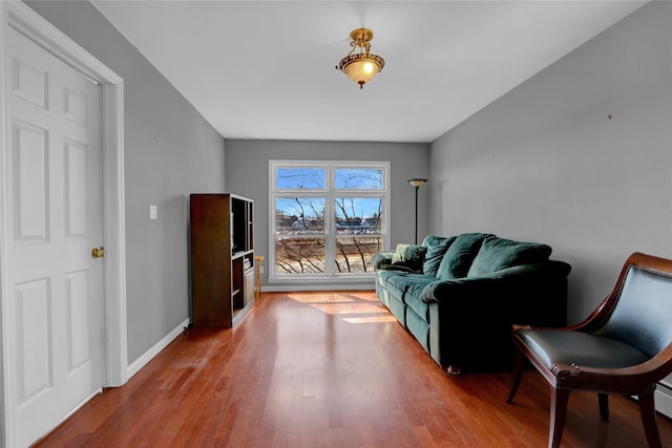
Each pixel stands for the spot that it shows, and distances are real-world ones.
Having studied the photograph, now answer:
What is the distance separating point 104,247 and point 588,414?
3.23m

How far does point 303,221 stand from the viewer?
551 cm

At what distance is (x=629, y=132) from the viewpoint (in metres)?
2.15

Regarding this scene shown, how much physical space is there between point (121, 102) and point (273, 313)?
2.75m

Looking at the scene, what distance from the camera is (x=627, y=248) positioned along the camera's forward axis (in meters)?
2.16

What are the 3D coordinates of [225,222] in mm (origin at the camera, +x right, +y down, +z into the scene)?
(-1206, -11, 3613)

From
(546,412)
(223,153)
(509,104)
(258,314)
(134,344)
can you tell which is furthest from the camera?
(223,153)

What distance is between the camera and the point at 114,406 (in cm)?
205

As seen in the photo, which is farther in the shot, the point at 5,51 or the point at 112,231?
the point at 112,231

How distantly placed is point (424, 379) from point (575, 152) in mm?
2086

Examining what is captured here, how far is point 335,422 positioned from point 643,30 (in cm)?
300

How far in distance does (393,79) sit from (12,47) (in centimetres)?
259

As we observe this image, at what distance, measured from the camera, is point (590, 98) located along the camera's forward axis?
2.44m

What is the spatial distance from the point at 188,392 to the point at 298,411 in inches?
31.2

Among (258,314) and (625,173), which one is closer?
(625,173)

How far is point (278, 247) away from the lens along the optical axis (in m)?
5.50

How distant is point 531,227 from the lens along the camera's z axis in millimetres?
3090

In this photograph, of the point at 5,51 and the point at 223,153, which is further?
the point at 223,153

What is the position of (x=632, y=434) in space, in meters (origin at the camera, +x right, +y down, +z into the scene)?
(1.59, 1.13, 1.78)

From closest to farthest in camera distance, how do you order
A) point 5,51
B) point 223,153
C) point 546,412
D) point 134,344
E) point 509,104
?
point 5,51 < point 546,412 < point 134,344 < point 509,104 < point 223,153

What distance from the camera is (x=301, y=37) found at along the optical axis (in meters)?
2.36

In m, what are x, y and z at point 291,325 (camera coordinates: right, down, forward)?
(-0.48, 1.11, 3.61)

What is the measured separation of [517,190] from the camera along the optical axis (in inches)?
130
